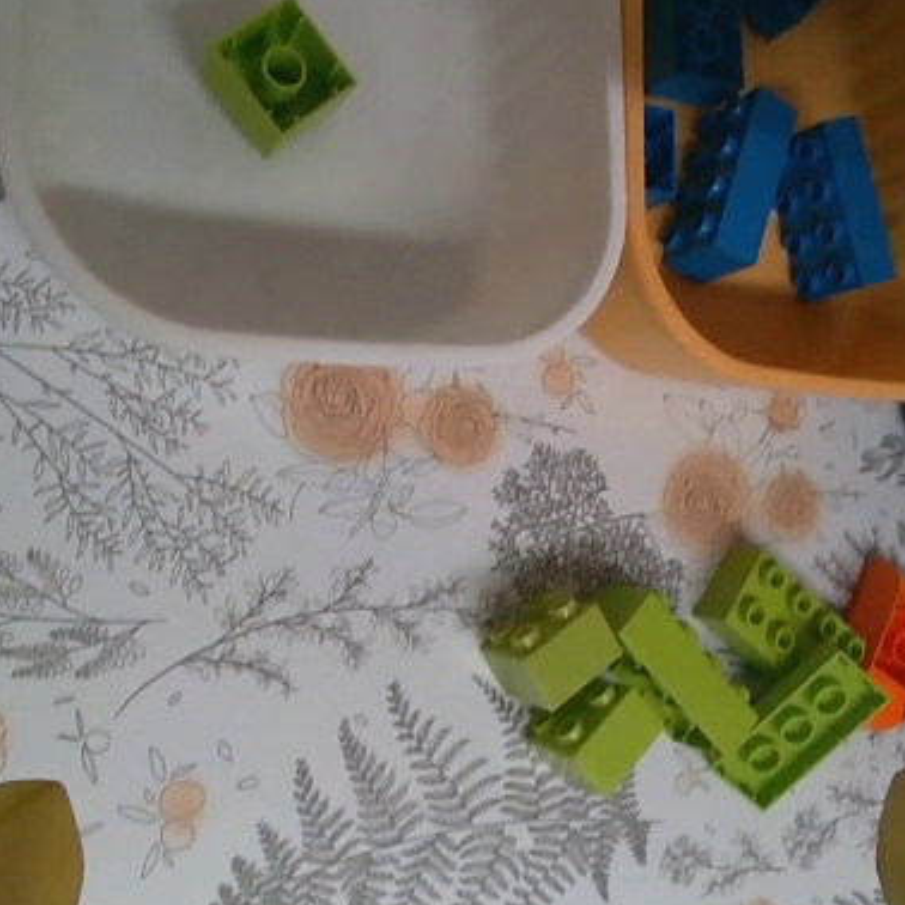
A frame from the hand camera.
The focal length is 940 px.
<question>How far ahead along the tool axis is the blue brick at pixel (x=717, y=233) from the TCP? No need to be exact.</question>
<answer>0.26 meters</answer>
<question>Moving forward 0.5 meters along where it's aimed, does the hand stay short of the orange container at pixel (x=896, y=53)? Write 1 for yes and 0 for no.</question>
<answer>0</answer>
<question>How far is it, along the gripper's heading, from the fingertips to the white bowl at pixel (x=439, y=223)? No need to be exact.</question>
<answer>0.25 meters</answer>
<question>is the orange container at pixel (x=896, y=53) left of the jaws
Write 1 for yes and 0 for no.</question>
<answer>0</answer>
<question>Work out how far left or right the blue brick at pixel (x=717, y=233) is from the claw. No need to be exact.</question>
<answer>right 0.09 meters</answer>
